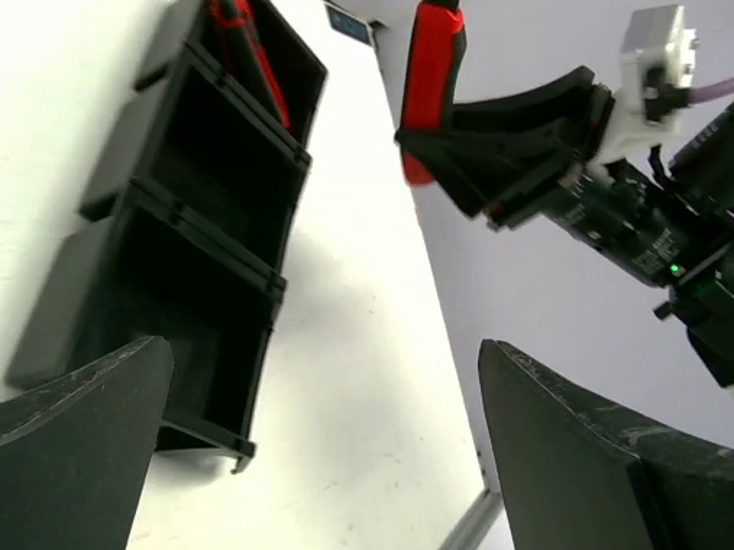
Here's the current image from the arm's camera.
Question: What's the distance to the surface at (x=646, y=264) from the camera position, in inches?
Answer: 14.8 in.

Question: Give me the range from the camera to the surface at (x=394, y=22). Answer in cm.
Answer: 86.4 cm.

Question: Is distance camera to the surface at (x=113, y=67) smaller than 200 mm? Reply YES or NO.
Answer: NO.

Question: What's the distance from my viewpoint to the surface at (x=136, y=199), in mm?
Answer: 320 mm.

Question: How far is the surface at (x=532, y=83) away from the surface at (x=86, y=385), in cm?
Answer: 80.0 cm.

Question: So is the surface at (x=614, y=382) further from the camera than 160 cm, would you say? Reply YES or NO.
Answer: NO.

